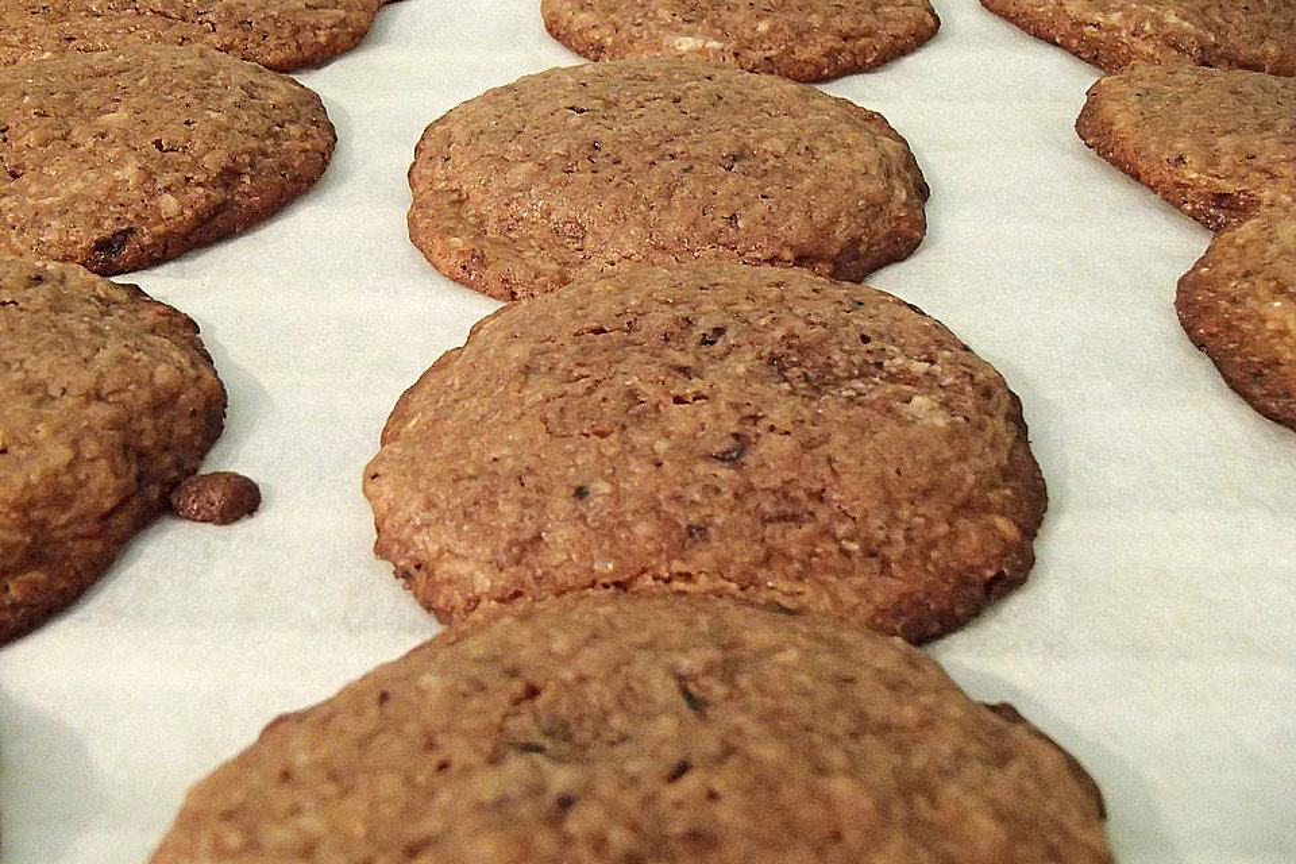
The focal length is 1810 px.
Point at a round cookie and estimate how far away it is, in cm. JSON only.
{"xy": [710, 454], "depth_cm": 20.1}
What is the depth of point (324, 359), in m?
0.234
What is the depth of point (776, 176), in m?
0.248
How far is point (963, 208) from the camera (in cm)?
26.4
